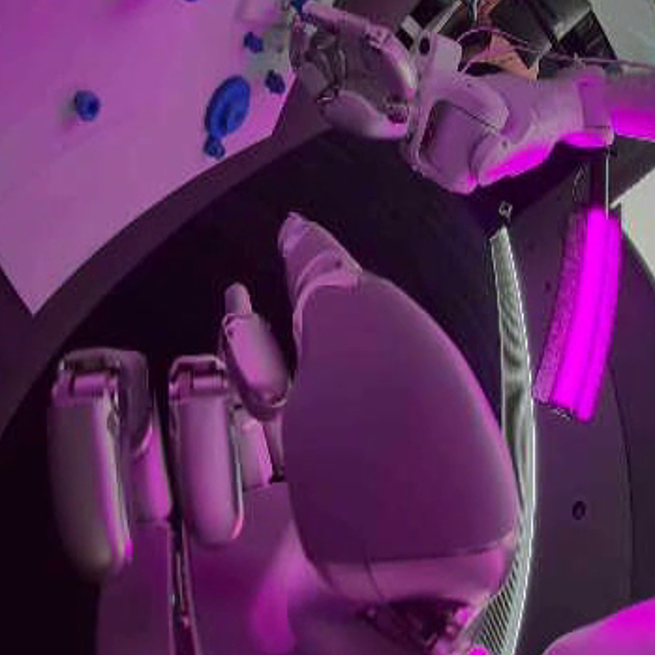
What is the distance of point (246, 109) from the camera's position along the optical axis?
0.777ft

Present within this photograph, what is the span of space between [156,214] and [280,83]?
20.3cm

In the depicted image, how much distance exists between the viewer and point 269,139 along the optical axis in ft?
1.329

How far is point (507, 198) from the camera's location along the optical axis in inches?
79.86

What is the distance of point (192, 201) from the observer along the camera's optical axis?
0.318 m

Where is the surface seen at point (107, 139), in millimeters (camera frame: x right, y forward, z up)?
(-154, 119, 110)

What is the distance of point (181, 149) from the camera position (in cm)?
20.9

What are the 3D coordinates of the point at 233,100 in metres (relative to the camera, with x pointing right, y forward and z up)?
(-0.094, 0.211, 0.190)

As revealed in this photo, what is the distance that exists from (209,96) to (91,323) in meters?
0.249

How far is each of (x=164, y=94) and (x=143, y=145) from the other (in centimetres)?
4.0

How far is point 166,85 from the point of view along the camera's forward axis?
0.137 meters

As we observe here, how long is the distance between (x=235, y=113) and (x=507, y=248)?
2565mm

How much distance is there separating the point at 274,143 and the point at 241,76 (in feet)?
0.795

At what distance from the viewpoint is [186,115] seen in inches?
7.20

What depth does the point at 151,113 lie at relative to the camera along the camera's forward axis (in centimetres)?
14.3

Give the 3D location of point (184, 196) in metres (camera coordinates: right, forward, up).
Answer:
(-0.190, 0.291, 0.144)

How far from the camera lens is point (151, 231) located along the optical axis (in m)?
0.268
